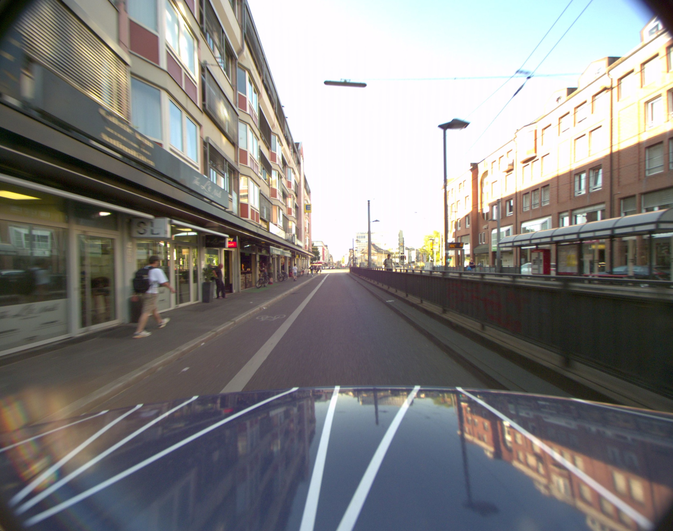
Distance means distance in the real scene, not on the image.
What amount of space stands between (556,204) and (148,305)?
32.9 m

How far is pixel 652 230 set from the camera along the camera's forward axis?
28.3 feet

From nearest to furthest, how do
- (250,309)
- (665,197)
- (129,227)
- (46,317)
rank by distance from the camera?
1. (46,317)
2. (129,227)
3. (250,309)
4. (665,197)

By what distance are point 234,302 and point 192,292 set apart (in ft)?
5.73

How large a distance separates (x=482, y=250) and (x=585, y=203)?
15.9m

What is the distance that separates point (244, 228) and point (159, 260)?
13.4ft

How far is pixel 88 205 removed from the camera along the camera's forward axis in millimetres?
4904

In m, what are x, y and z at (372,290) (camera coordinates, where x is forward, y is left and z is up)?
(12.89, -1.92, -1.22)

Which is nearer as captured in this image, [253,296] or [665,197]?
[253,296]

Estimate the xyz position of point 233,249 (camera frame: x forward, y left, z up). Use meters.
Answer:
(10.93, 4.83, 0.87)

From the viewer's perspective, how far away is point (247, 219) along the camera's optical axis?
1331cm

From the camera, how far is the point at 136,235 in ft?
19.4

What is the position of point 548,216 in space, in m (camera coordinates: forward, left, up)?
(24.95, -22.24, 5.41)

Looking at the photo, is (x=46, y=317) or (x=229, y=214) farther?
(x=229, y=214)

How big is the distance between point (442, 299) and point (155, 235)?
7.11 metres

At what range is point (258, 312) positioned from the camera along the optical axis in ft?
27.9

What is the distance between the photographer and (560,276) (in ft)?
45.6

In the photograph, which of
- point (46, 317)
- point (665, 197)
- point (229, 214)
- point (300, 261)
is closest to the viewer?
point (46, 317)

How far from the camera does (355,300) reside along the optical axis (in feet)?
35.3

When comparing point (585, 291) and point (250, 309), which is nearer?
point (250, 309)

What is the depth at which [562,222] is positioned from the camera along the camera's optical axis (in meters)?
23.5

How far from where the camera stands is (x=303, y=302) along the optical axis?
10819 millimetres

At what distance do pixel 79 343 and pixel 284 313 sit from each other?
16.2 feet
